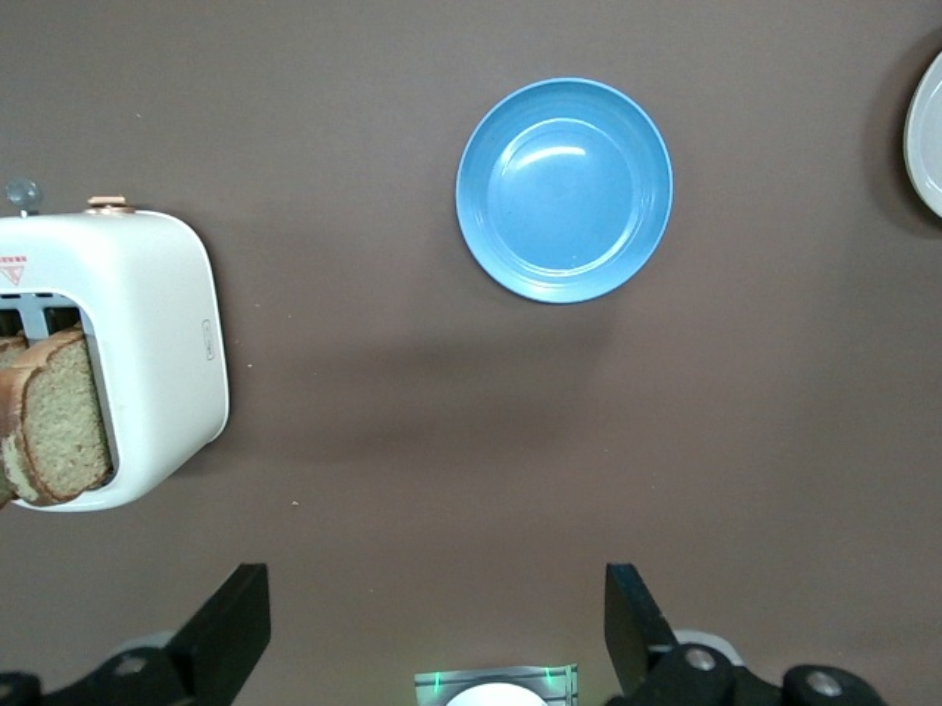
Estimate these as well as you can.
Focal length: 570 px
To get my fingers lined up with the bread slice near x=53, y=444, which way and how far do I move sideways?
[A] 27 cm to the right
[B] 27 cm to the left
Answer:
B
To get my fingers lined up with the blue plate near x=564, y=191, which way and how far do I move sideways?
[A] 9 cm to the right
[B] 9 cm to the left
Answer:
A
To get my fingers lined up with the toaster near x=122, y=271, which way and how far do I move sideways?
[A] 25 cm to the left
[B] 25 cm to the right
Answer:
A
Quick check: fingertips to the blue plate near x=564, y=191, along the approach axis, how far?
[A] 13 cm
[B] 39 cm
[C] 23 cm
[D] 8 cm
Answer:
B
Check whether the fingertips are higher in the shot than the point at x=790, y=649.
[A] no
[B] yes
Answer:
B
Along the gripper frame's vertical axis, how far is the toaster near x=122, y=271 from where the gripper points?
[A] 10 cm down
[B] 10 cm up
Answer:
B
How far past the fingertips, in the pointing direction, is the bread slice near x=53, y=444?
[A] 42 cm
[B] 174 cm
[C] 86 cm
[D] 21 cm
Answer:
D
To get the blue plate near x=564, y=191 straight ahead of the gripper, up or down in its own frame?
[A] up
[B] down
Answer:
A
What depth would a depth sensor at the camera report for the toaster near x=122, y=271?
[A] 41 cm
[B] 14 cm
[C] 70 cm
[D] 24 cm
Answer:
A
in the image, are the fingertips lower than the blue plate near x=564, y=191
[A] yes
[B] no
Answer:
A
